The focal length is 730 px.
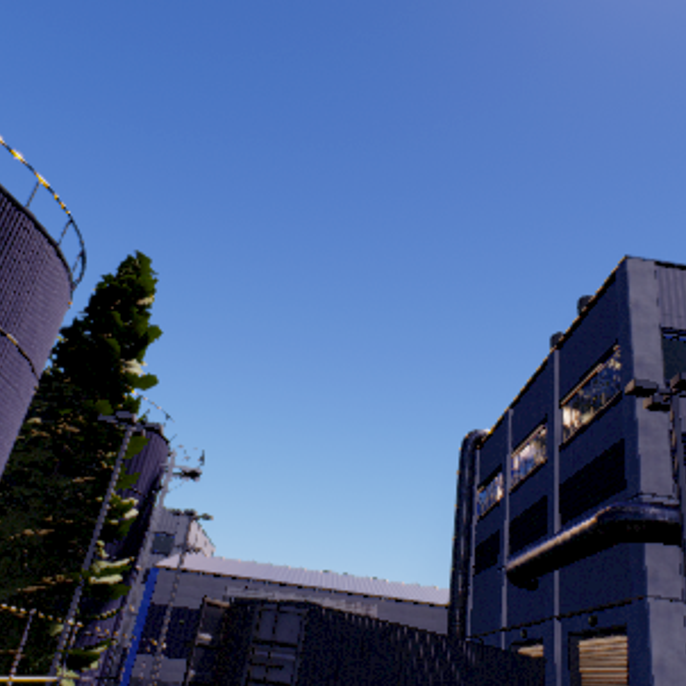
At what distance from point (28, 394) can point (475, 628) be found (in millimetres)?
27007

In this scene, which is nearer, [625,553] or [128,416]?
[625,553]

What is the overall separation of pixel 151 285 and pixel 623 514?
913 inches

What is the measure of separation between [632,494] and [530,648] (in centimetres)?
1310

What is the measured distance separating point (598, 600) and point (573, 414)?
703cm

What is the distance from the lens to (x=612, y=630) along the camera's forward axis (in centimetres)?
2232

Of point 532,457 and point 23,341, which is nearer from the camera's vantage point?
point 23,341

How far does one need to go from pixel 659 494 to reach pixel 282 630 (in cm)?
1101

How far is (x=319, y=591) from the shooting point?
211 feet

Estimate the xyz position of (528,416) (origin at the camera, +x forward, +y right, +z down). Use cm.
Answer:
(3432, 876, 324)

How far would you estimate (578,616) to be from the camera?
24789mm

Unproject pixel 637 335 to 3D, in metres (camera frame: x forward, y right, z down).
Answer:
(21.93, 9.11, -0.32)

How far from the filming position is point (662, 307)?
22556 millimetres

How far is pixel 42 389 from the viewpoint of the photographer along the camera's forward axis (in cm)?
3148

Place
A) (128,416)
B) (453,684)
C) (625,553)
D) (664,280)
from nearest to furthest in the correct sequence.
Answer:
(453,684), (625,553), (664,280), (128,416)

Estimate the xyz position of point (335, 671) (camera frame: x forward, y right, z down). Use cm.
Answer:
(1586, -5, 635)

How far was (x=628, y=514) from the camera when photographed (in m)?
19.0

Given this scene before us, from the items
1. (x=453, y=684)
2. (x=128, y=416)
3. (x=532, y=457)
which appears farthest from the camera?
(x=532, y=457)

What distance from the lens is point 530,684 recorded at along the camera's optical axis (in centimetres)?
2217

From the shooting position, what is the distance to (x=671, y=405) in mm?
19275

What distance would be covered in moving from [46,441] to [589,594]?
68.0ft

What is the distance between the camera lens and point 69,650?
88.8 feet

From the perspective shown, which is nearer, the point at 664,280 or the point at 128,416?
the point at 664,280
